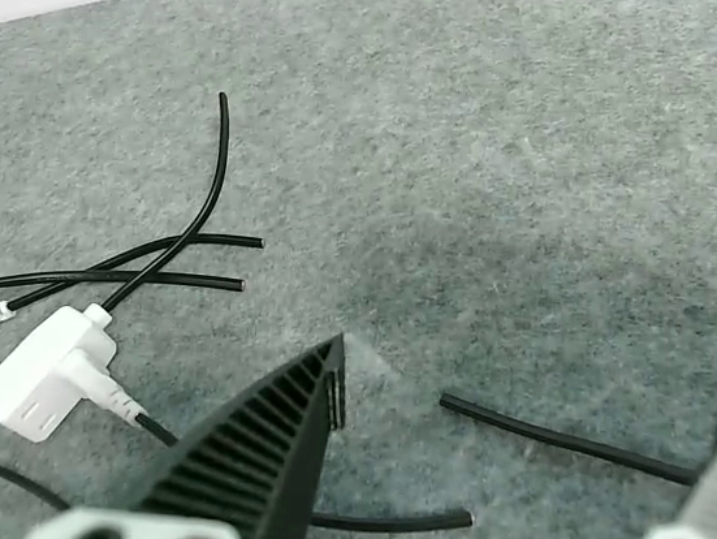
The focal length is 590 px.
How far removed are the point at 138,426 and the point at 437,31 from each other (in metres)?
0.247

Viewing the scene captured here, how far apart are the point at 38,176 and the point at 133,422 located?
183 millimetres

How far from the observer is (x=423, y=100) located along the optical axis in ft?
0.964

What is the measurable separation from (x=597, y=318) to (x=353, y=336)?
91 millimetres

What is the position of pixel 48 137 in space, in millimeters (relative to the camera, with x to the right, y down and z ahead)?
(-184, -78, 354)

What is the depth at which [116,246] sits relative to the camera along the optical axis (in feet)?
0.952

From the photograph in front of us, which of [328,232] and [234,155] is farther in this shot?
[234,155]

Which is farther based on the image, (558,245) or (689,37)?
(689,37)

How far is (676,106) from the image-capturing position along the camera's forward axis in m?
0.253

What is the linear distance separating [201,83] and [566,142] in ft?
0.694

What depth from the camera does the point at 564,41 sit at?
0.293 meters

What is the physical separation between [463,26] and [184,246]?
0.188 m

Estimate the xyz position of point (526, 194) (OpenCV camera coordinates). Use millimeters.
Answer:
(71, -32, 246)

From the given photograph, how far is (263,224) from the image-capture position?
0.274m

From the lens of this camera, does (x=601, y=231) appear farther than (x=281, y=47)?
No

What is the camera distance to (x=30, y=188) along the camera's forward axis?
13.07 inches

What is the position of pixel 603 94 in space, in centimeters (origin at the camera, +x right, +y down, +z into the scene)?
(11.2, -8.0, 26.7)

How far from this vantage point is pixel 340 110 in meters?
0.305

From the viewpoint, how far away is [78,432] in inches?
9.40

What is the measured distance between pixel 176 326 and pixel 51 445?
66 millimetres

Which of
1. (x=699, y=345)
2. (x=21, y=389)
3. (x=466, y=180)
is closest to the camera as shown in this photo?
(x=699, y=345)

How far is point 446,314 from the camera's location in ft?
0.739

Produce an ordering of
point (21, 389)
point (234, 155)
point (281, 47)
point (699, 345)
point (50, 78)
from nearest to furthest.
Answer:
point (699, 345) → point (21, 389) → point (234, 155) → point (281, 47) → point (50, 78)
